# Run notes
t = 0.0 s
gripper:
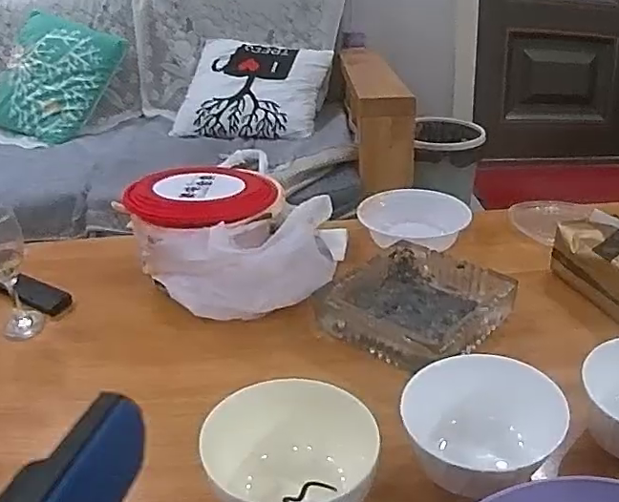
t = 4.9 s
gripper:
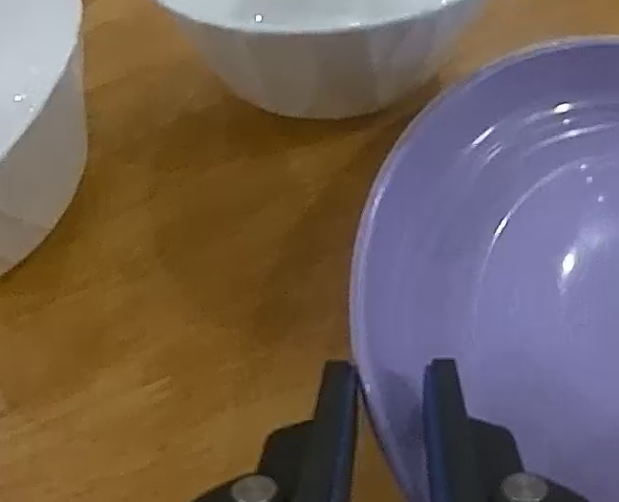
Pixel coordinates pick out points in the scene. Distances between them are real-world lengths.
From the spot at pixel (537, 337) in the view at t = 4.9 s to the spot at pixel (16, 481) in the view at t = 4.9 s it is 16 cm.
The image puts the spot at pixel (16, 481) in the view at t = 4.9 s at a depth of 15 cm.
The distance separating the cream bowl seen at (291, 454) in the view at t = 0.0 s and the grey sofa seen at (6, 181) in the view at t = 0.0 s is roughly 122 cm.
